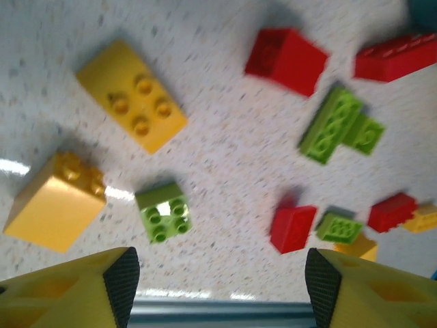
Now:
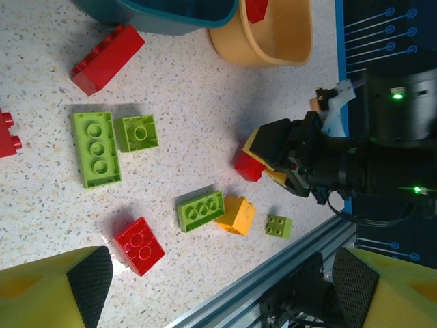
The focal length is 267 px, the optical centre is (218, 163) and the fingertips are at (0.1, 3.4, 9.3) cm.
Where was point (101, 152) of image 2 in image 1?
[329, 132]
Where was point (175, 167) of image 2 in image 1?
[349, 180]
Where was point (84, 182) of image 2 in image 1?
[305, 148]
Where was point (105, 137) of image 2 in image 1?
[339, 122]
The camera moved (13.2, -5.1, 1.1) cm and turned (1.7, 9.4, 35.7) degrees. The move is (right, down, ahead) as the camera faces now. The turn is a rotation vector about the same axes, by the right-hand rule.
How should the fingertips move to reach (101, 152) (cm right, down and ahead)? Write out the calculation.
Match in image 1: (329, 132)
Lens distortion: small
Without the rotation = (329, 132) rotated by (-1.7, -9.4, -35.7) degrees = (249, 98)
Shift in x = 249 - 101 = 148 px
Pixels from centre = 249 - 218 = 31 px
Depth = (focal length · move right - pixels from centre · move ahead) / shift = (267 · 13.2 - 31 · 1.1) / 148 = (3524.4 - 34.1) / 148 = 3490.3 / 148 = 23.6 cm
Right of the camera = (x - centre x) · depth / focal length = (101 - 218) · 23.6 / 267 = -10.3 cm
Down from the camera = (y - centre y) · depth / focal length = (152 - 163) · 23.6 / 267 = -1.0 cm
From the fingertips = (right, down, depth) - fingertips = (-10.3, -1.0, 23.6) - (0.1, 3.4, 9.3) = (-10.4, -4.4, 14.3) cm
Would the fingertips close on that exact spot? no
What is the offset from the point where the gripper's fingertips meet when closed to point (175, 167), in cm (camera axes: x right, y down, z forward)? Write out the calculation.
Match in image 1: (349, 180)
Lens distortion: small
Without the rotation = (349, 180) rotated by (-1.7, -9.4, -35.7) degrees = (289, 124)
Shift in x = 289 - 175 = 114 px
Pixels from centre = 289 - 218 = 71 px
Depth = (focal length · move right - pixels from centre · move ahead) / shift = (267 · 13.2 - 71 · 1.1) / 114 = (3524.4 - 78.1) / 114 = 3446.3 / 114 = 30.2 cm
Right of the camera = (x - centre x) · depth / focal length = (175 - 218) · 30.2 / 267 = -4.9 cm
Down from the camera = (y - centre y) · depth / focal length = (167 - 163) · 30.2 / 267 = 0.5 cm
From the fingertips = (right, down, depth) - fingertips = (-4.9, 0.5, 30.2) - (0.1, 3.4, 9.3) = (-5.0, -2.9, 20.9) cm
Would the fingertips close on that exact spot? no
